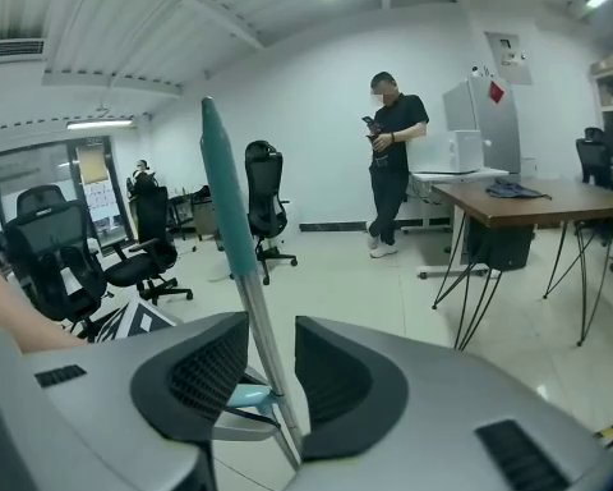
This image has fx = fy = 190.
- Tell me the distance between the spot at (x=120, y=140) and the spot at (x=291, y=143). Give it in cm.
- My estimate is 383.9 cm.
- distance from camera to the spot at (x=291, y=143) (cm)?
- About 226.8 cm.
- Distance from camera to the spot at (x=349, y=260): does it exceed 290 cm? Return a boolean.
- false
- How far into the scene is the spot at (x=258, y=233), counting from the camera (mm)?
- Depth: 1539 mm.
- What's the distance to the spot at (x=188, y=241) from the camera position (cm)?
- Looks like 310.8 cm.
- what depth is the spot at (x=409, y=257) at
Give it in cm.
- Somewhere near 172.5 cm.
